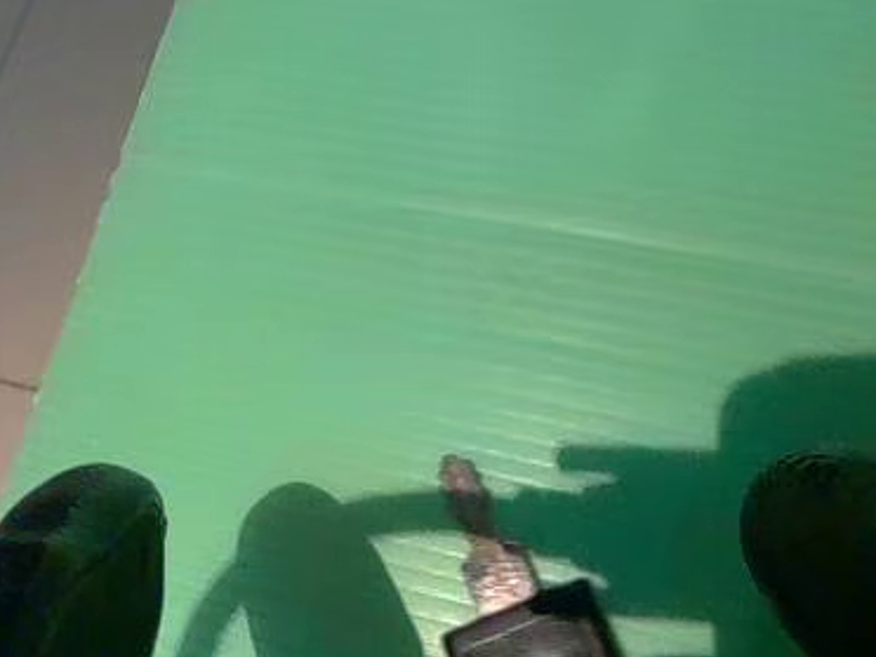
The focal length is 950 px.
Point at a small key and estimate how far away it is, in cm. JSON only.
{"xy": [538, 644], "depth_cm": 11.6}
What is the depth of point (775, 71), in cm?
12.9
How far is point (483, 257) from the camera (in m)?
0.13
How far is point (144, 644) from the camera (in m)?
0.09
